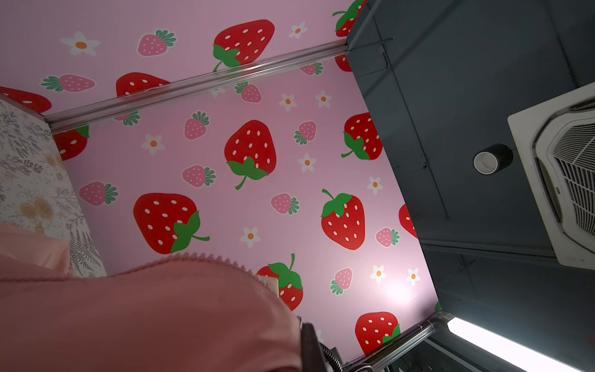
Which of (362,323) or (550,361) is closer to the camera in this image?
(550,361)

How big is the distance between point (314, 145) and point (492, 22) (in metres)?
1.919

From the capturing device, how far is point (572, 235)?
1.190m

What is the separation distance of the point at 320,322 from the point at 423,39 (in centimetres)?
254.4

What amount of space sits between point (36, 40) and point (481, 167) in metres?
1.940

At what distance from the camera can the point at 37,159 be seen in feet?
1.706

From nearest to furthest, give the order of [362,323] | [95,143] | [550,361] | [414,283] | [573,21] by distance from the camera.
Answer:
[550,361], [95,143], [362,323], [414,283], [573,21]

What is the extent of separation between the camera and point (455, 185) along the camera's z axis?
2.381 metres

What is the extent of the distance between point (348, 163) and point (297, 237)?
0.983 ft

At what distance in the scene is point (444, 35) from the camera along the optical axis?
2090mm

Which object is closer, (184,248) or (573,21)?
(184,248)

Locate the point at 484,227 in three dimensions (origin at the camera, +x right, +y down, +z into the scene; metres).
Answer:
(1.803, 0.382, 2.190)

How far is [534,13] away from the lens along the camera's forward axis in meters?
1.534

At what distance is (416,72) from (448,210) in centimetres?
141.8

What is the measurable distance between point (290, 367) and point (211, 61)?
2.568ft

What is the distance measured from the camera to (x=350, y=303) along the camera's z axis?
2.515ft

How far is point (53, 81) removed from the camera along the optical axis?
552 millimetres

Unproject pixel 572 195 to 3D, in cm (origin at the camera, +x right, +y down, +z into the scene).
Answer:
(137.2, 4.6, 114.2)

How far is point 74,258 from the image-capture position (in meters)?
0.499

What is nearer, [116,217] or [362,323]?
[116,217]

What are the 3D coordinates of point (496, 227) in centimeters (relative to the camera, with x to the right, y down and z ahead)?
(182.7, 36.1, 209.0)

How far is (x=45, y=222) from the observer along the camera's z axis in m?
0.465

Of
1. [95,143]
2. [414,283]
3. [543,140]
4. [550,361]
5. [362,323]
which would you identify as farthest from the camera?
[543,140]
